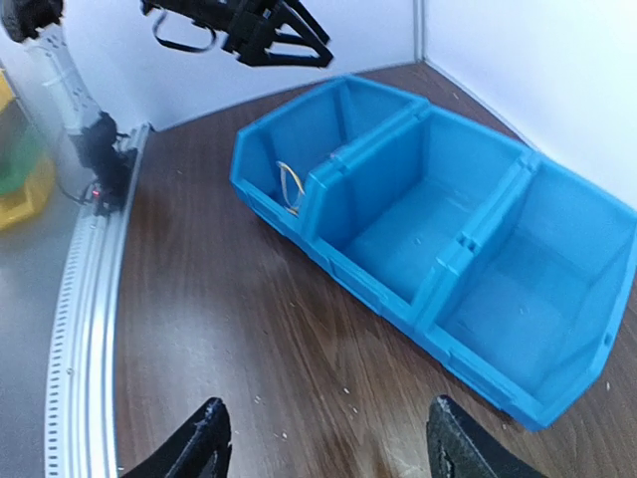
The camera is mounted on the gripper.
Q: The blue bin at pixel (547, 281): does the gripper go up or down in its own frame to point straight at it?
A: The gripper should go down.
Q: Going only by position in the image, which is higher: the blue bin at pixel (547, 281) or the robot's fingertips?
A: The blue bin at pixel (547, 281) is higher in the image.
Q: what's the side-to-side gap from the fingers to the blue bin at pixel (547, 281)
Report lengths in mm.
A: 266 mm to the right.
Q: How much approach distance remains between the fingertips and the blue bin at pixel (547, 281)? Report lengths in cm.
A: That'd be 22.9 cm.
